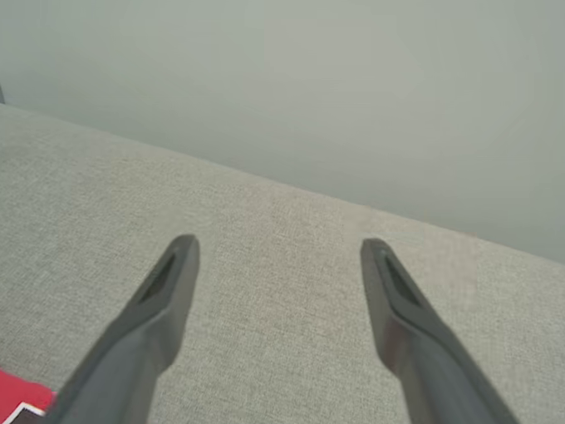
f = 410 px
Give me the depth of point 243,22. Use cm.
54.4

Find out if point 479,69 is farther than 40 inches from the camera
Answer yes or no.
No

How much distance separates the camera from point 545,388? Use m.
0.306

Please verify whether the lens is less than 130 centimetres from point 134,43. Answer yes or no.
Yes

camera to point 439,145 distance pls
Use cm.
56.8

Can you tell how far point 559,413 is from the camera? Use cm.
29.4

